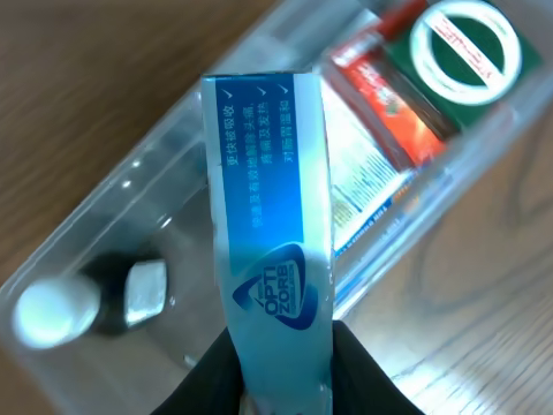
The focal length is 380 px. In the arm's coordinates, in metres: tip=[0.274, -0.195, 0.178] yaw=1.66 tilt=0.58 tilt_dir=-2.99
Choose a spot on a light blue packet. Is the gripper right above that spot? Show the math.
Light blue packet: pixel (270, 219)
Spot straight below the gripper: (275, 340)
Gap right in the picture ≈ 0.001 m
Gap up in the picture ≈ 0.028 m
Picture right, in the arm's axes = (cos(yaw), sin(yaw)) = (cos(1.66), sin(1.66)) = (-0.089, 0.996)
Picture up, in the arm's axes = (-sin(yaw), cos(yaw)) = (-0.996, -0.089)
Move = gap right · picture right + gap up · picture up = 0.001 · (-0.089, 0.996) + 0.028 · (-0.996, -0.089) = (-0.028, -0.001) m
New position = tip + move = (0.274, -0.195) + (-0.028, -0.001) = (0.246, -0.196) m
Distance to move = √((-0.028)² + (-0.001)²) = 0.028 m
Lined up (within 0.02 m)? 0.028 ≥ 0.02, so no
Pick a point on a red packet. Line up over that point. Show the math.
Red packet: pixel (385, 98)
Spot straight below the gripper: (275, 340)
Gap right in the picture ≈ 0.059 m
Gap up in the picture ≈ 0.115 m
Picture right, in the arm's axes = (cos(yaw), sin(yaw)) = (cos(1.66), sin(1.66)) = (-0.089, 0.996)
Picture up, in the arm's axes = (-sin(yaw), cos(yaw)) = (-0.996, -0.089)
Move = gap right · picture right + gap up · picture up = 0.059 · (-0.089, 0.996) + 0.115 · (-0.996, -0.089) = (-0.120, 0.049) m
New position = tip + move = (0.274, -0.195) + (-0.120, 0.049) = (0.154, -0.146) m
Distance to move = √((-0.120)² + 0.049²) = 0.130 m
Lined up before moving (within 0.02 m)? 0.130 ≥ 0.02, so no
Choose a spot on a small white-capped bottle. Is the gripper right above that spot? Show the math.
Small white-capped bottle: pixel (57, 311)
Spot straight below the gripper: (275, 340)
Gap right in the picture ≈ -0.102 m
Gap up in the picture ≈ -0.005 m, ignoring height (the point only appears above the landing spot because of the viewpoint)
Picture right, in the arm's axes = (cos(yaw), sin(yaw)) = (cos(1.66), sin(1.66)) = (-0.089, 0.996)
Picture up, in the arm's axes = (-sin(yaw), cos(yaw)) = (-0.996, -0.089)
Move = gap right · picture right + gap up · picture up = -0.102 · (-0.089, 0.996) + (-0.005) · (-0.996, -0.089) = (0.014, -0.101) m
New position = tip + move = (0.274, -0.195) + (0.014, -0.101) = (0.288, -0.296) m
Distance to move = √(0.014² + (-0.101)²) = 0.102 m
Lined up (within 0.02 m)? 0.102 ≥ 0.02, so no
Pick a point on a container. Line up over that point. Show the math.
Container: pixel (80, 219)
Spot straight below the gripper: (275, 340)
Gap right in the picture ≈ -0.110 m
Gap up in the picture ≈ 0.040 m
Picture right, in the arm's axes = (cos(yaw), sin(yaw)) = (cos(1.66), sin(1.66)) = (-0.089, 0.996)
Picture up, in the arm's axes = (-sin(yaw), cos(yaw)) = (-0.996, -0.089)
Move = gap right · picture right + gap up · picture up = -0.110 · (-0.089, 0.996) + 0.040 · (-0.996, -0.089) = (-0.030, -0.113) m
New position = tip + move = (0.274, -0.195) + (-0.030, -0.113) = (0.244, -0.308) m
Distance to move = √((-0.030)² + (-0.113)²) = 0.117 m
Lined up before moving (within 0.02 m)? 0.117 ≥ 0.02, so no
